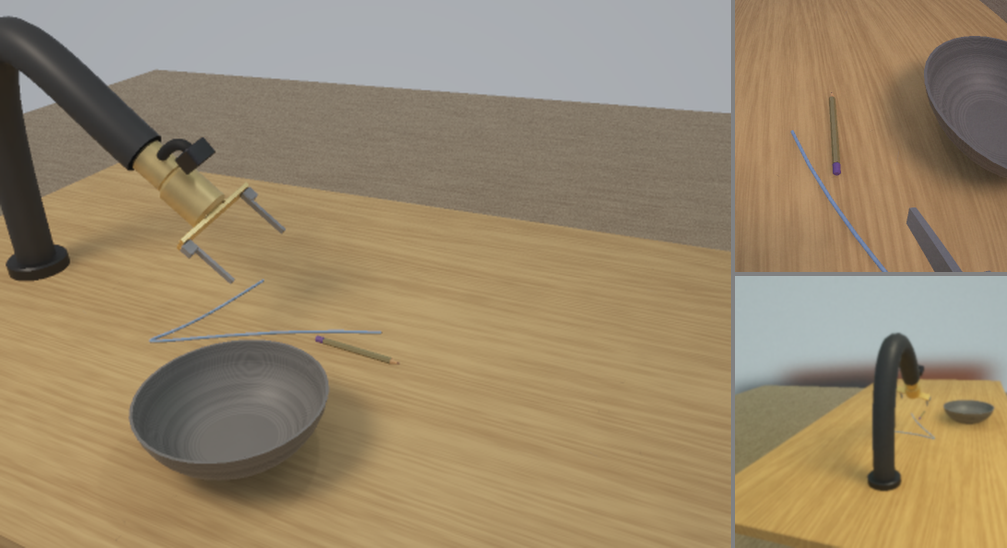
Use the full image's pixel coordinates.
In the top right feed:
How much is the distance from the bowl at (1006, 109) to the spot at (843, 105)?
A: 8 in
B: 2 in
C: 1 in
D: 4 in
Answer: A
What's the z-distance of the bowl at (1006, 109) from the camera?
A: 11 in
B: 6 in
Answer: A
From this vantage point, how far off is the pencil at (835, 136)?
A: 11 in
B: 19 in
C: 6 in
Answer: A
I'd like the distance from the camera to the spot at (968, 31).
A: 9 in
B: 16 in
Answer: B
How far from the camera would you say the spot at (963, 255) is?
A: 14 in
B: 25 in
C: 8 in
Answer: C
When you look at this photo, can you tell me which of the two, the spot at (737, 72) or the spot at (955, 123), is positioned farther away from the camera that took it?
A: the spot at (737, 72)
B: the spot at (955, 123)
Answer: A
